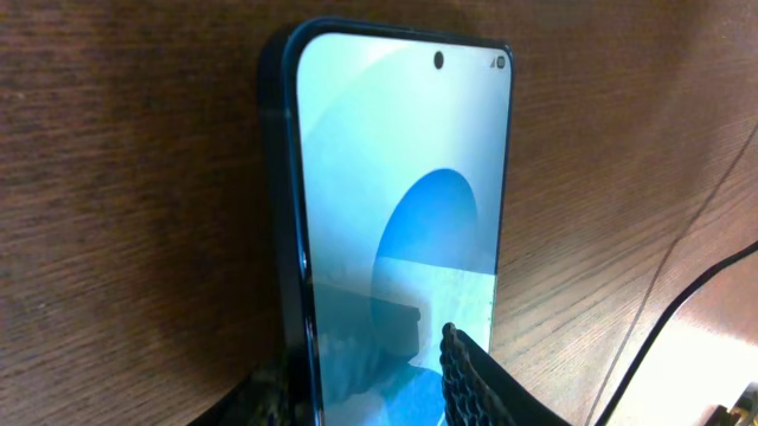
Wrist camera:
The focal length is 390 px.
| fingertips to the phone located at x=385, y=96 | 6.0 centimeters |
